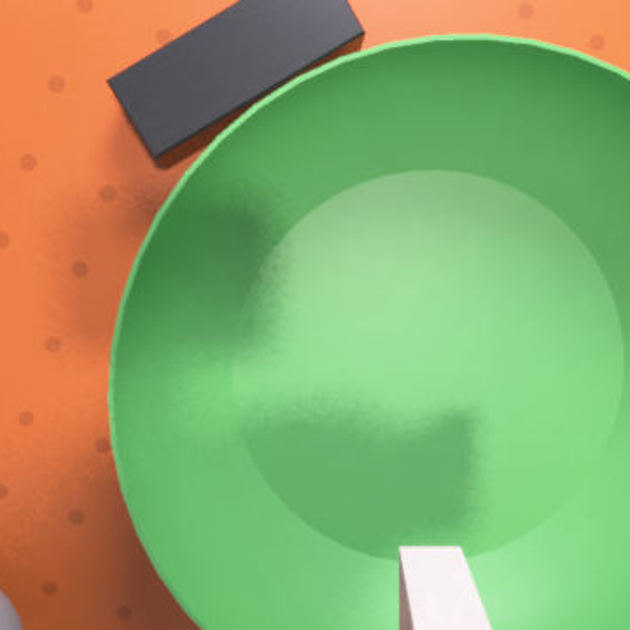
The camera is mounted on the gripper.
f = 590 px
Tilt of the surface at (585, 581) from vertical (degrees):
38°
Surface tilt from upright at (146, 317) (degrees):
18°
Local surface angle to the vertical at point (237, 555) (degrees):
37°
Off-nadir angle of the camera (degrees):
5°
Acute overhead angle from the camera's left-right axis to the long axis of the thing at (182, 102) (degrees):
31°
